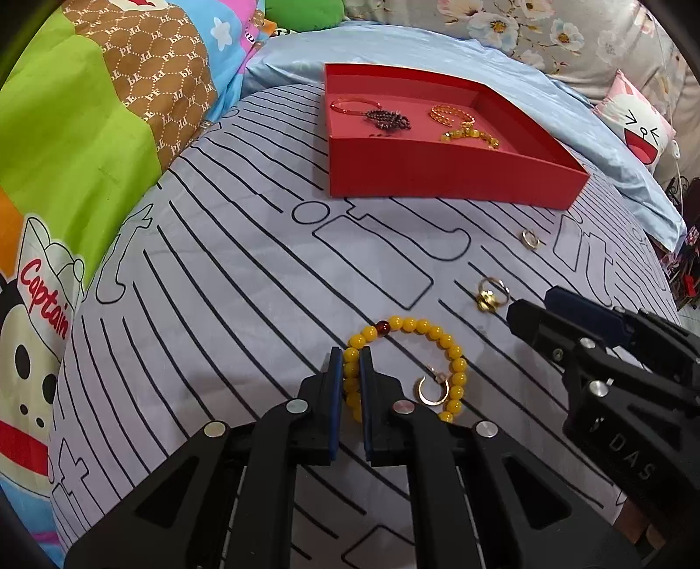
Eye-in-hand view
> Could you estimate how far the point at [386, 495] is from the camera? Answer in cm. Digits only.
9.4
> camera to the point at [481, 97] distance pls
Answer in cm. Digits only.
29.7
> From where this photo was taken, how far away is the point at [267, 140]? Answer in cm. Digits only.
22.8
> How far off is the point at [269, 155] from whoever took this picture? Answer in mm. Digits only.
212
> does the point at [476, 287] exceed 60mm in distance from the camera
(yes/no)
Yes
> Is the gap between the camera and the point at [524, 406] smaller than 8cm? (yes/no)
No
